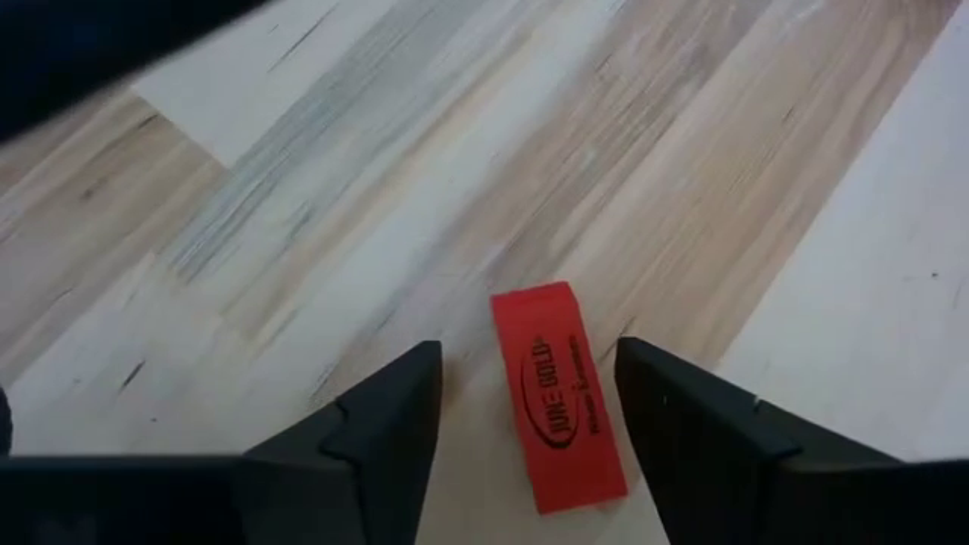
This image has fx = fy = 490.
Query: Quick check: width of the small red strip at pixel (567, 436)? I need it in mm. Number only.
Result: 20
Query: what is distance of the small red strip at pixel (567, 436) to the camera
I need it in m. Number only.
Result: 0.108
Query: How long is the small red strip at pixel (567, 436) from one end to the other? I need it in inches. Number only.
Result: 1.9
